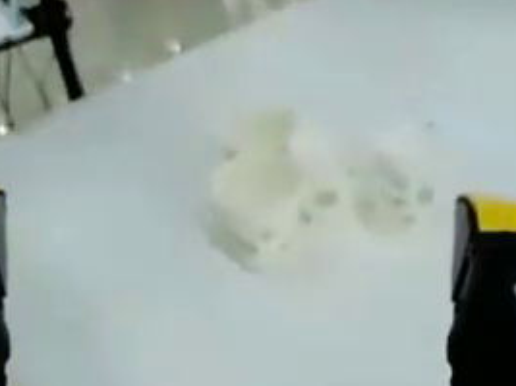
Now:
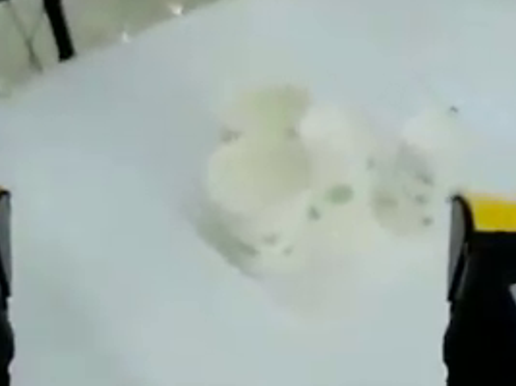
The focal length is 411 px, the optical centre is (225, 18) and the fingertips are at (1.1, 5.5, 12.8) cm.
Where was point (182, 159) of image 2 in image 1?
[187, 179]
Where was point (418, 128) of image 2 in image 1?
[392, 140]
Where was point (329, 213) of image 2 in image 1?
[318, 215]
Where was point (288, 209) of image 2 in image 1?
[281, 210]
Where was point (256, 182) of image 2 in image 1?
[252, 190]
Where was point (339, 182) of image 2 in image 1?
[324, 188]
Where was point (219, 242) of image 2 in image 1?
[225, 246]
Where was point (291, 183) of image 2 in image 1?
[283, 189]
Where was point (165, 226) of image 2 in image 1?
[177, 236]
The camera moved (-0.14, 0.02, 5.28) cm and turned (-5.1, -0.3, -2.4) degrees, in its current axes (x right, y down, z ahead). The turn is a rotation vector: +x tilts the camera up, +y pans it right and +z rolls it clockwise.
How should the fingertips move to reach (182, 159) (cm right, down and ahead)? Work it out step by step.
Match in image 1: (187, 179)
Lens distortion: too large to triangulate
Estimated depth: about 37.9 cm
Right of the camera: about -4.1 cm
Down from the camera: about 13.7 cm
Offset = (right, down, depth) - fingertips = (-4.1, 13.7, 37.9) - (1.1, 5.5, 12.8) = (-5.2, 8.2, 25.1) cm
Between the fingers? no
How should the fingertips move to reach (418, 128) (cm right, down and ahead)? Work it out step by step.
Match in image 1: (392, 140)
Lens distortion: too large to triangulate
Estimated depth: about 25.3 cm
Right of the camera: about 13.2 cm
Down from the camera: about 7.6 cm
Offset = (right, down, depth) - fingertips = (13.2, 7.6, 25.3) - (1.1, 5.5, 12.8) = (12.1, 2.1, 12.5) cm
Between the fingers? no
